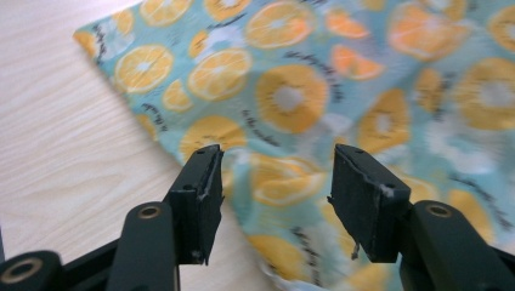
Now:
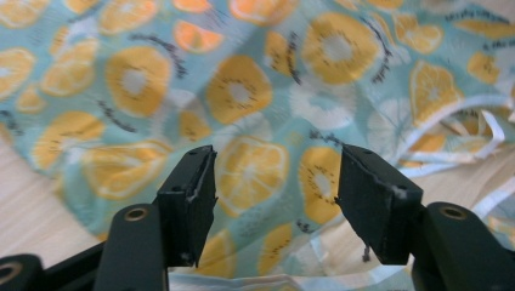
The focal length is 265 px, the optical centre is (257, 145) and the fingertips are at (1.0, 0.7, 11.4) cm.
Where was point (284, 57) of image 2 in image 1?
[431, 94]
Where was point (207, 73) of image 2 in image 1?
[366, 101]
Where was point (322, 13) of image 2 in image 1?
[489, 58]
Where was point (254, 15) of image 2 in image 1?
[417, 49]
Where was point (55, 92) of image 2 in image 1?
[204, 95]
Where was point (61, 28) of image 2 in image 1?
[200, 32]
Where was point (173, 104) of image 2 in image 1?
[327, 127]
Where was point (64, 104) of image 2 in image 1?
[210, 108]
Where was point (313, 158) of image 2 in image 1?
[455, 200]
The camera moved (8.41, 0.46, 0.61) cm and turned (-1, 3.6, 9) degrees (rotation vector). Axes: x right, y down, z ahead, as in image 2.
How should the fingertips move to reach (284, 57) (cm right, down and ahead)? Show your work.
Same point in image 1: (431, 94)
Lens distortion: small
Corrected for the turn = (431, 94) rotated by (1, -3.6, -9) degrees = (399, 67)
Shift in x = 399 − 284 = 115 px
Pixels from centre = 399 − 257 = 142 px
Depth = (focal length × move right − pixels from centre × move ahead) / shift = (265 × 8.41 − 142 × 0.61) / 115 = (2228.65 − 86.62) / 115 = 2142.03 / 115 = 18.6 cm
Right of the camera = (x − centre x) × depth / focal length = (284 − 257) × 18.6 / 265 = 1.9 cm
Down from the camera = (y − centre y) × depth / focal length = (57 − 145) × 18.6 / 265 = -6.2 cm
Offset = (right, down, depth) − fingertips = (1.9, -6.2, 18.6) − (1.0, 0.7, 11.4) = (0.9, -6.9, 7.2) cm
If I closed now, would that point be between the fingertips? no
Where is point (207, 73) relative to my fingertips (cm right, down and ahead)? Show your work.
Same point in image 1: (366, 101)
Lens distortion: small
Corrected for the turn = (366, 101) rotated by (1, -3.6, -9) degrees = (339, 82)
Shift in x = 339 − 207 = 132 px
Pixels from centre = 339 − 257 = 82 px
Depth = (focal length × move right − pixels from centre × move ahead) / shift = (265 × 8.41 − 82 × 0.61) / 132 = (2228.65 − 50.02) / 132 = 2178.63 / 132 = 16.5 cm
Right of the camera = (x − centre x) × depth / focal length = (207 − 257) × 16.5 / 265 = -3.1 cm
Down from the camera = (y − centre y) × depth / focal length = (73 − 145) × 16.5 / 265 = -4.5 cm
Offset = (right, down, depth) − fingertips = (-3.1, -4.5, 16.5) − (1.0, 0.7, 11.4) = (-4.1, -5.2, 5.1) cm
If I closed now, would that point be between the fingertips? no
